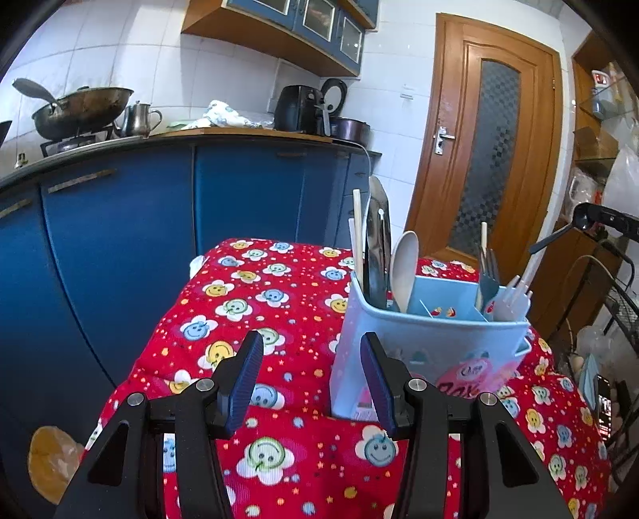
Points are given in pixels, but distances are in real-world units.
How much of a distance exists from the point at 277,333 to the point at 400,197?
144.6cm

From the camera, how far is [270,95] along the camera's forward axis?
1123 millimetres

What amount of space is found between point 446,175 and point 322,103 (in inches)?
31.89

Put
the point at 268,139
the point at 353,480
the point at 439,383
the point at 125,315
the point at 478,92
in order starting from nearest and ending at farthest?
1. the point at 353,480
2. the point at 439,383
3. the point at 125,315
4. the point at 268,139
5. the point at 478,92

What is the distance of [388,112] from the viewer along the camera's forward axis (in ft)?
4.15

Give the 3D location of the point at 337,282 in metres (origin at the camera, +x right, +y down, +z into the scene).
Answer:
(0.034, 0.013, 0.361)

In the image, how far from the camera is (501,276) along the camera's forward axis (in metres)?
1.23

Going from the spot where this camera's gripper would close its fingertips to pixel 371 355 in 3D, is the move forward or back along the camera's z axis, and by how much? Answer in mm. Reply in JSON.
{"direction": "back", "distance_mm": 34}

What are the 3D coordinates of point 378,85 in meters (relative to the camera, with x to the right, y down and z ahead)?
(0.413, -1.211, 1.213)

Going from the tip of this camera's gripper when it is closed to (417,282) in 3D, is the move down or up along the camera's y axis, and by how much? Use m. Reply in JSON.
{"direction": "up", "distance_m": 0.027}

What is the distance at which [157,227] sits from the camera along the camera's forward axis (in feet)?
1.60

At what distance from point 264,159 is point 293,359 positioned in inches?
25.46

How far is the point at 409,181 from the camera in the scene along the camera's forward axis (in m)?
1.38

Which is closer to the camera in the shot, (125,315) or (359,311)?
(359,311)

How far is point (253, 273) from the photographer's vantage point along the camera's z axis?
351 millimetres

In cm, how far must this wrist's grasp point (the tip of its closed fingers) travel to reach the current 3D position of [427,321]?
6.8

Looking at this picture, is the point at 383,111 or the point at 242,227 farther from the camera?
the point at 383,111

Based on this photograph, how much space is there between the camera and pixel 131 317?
496 mm

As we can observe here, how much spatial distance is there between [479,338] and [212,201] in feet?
2.12

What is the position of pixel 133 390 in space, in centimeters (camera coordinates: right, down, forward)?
(-15.7, 10.2, 15.4)

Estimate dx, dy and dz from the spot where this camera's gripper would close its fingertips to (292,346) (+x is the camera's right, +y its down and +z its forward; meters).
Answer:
(-0.022, 0.039, 0.111)

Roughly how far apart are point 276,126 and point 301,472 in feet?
4.28

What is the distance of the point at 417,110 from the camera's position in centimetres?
116.6

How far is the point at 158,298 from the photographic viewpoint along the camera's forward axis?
21.93 inches

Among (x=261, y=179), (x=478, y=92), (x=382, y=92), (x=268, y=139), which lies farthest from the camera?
(x=382, y=92)

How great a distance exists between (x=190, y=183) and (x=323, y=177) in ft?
2.08

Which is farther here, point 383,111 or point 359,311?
point 383,111
